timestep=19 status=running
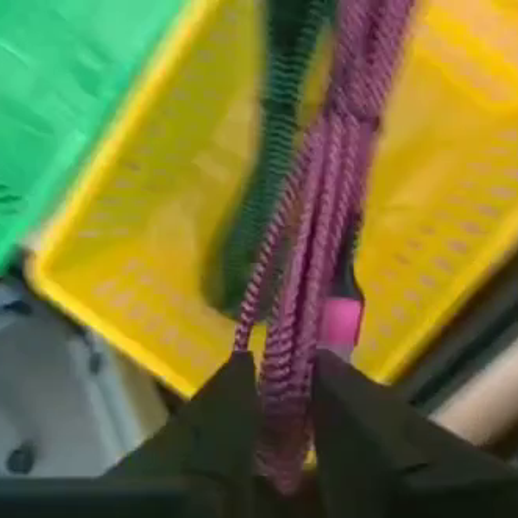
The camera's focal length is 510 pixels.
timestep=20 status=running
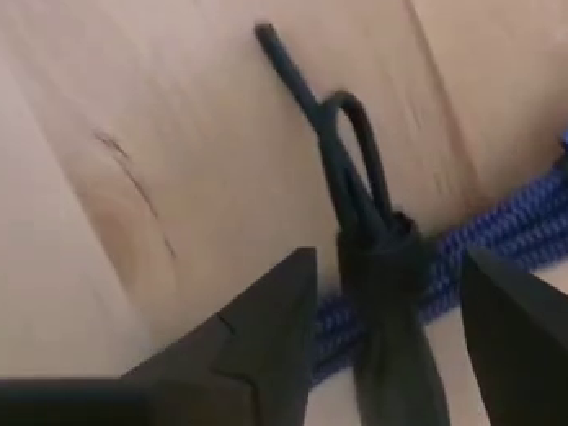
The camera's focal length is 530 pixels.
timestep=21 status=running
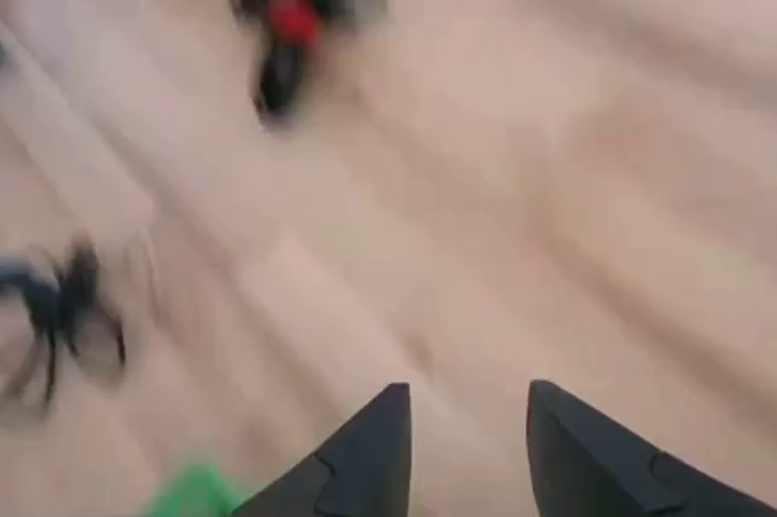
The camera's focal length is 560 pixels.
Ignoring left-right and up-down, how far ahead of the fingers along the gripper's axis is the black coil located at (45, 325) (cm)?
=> 20.2
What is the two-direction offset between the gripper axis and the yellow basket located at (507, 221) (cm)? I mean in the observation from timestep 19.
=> 6.6 right, then 2.2 up
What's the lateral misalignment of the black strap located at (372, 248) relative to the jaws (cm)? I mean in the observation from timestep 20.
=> 0.4 left
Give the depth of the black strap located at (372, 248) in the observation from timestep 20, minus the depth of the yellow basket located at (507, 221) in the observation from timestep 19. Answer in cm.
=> -2.7
